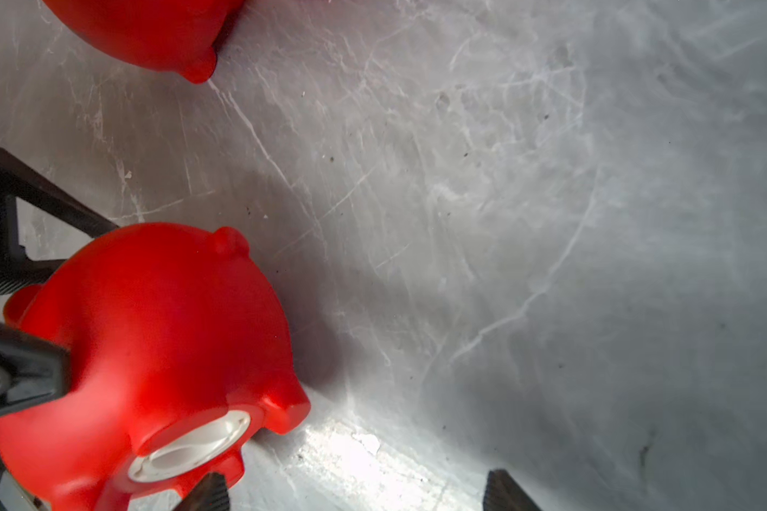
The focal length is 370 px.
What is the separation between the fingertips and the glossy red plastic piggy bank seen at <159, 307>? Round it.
About 3 inches straight-line.
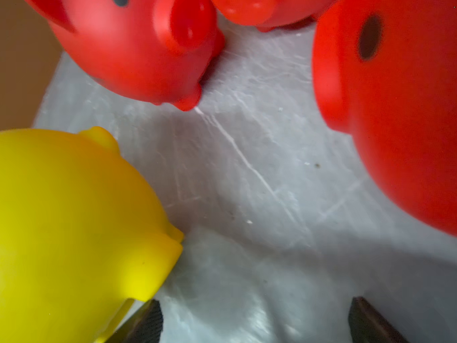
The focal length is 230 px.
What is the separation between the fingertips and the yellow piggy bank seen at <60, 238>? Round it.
About 3 inches straight-line.
